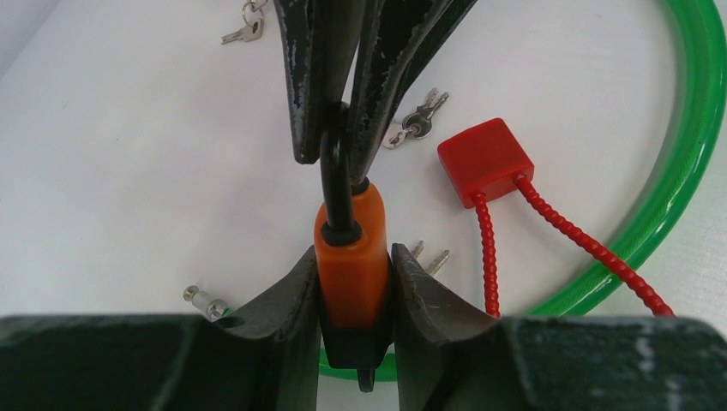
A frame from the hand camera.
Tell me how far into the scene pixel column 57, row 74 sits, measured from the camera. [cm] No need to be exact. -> 39
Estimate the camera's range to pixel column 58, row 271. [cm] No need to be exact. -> 28
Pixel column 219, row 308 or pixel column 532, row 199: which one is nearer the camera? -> pixel column 532, row 199
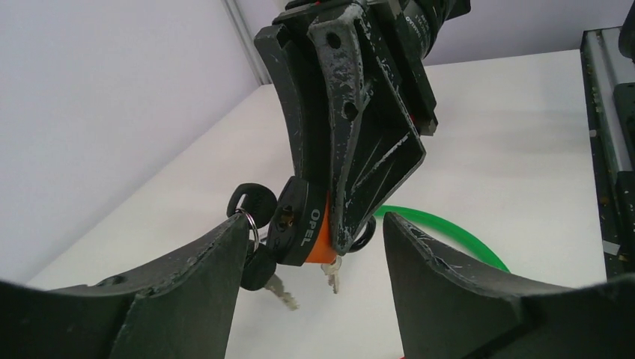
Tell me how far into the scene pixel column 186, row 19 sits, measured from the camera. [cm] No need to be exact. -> 70
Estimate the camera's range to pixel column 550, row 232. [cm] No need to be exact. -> 29
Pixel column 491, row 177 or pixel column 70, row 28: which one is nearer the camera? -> pixel column 491, row 177
